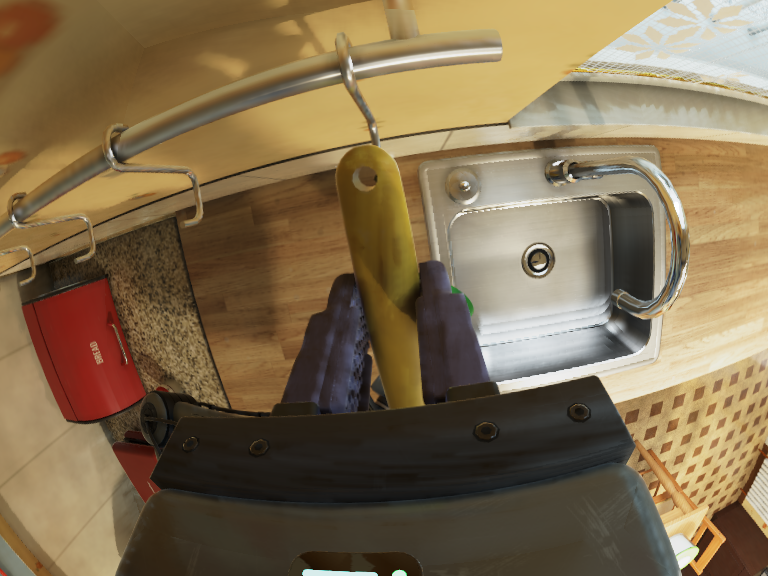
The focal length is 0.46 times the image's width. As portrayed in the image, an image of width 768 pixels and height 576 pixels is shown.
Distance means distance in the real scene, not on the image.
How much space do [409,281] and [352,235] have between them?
2.7 centimetres

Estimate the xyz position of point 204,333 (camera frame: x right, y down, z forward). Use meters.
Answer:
(-0.440, 0.112, 0.789)

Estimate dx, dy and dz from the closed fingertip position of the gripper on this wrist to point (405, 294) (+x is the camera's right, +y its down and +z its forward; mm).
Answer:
(4, -1, -19)

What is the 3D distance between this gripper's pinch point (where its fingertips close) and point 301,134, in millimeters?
246

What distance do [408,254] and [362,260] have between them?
1.7cm

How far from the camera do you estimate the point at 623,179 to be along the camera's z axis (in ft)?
1.918

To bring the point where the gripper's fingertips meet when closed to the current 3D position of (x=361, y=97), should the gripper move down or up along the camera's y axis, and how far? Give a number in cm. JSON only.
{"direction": "up", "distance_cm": 6.9}

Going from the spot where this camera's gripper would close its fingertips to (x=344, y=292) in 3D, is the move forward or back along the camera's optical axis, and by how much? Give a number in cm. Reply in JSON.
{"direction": "back", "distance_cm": 2.0}

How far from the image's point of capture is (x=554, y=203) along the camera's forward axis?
77.4 centimetres

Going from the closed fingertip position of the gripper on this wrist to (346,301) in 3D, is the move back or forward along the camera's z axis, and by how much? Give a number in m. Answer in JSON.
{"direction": "back", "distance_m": 0.026}

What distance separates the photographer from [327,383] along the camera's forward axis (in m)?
0.091

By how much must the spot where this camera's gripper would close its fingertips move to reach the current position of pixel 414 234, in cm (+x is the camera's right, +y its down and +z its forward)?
(5.3, -10.3, 50.2)

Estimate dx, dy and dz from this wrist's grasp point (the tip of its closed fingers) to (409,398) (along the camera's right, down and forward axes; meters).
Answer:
(0.007, 0.046, -0.002)

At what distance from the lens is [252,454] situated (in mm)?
61

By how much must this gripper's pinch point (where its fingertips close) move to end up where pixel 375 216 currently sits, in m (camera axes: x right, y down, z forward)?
(-0.007, -0.028, -0.031)

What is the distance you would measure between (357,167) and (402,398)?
9.8 centimetres

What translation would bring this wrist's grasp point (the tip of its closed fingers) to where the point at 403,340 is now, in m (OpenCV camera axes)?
(0.004, 0.018, -0.011)

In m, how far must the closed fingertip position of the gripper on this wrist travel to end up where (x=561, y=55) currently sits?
0.190

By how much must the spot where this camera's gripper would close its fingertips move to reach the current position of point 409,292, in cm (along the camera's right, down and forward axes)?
(0.6, -0.1, -1.8)

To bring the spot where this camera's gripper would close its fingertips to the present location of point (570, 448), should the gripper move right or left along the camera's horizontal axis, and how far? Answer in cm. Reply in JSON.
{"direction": "right", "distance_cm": 2.7}
